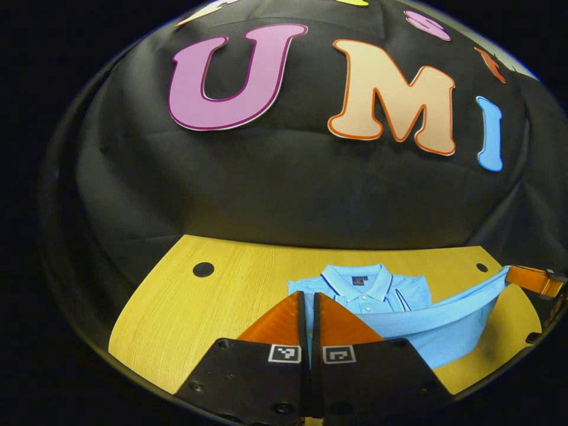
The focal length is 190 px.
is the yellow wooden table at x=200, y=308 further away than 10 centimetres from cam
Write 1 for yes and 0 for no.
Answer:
1
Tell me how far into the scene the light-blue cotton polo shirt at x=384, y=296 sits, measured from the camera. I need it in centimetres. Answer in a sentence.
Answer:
The depth is 29.3 centimetres.
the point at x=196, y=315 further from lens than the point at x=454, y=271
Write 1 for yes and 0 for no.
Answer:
0
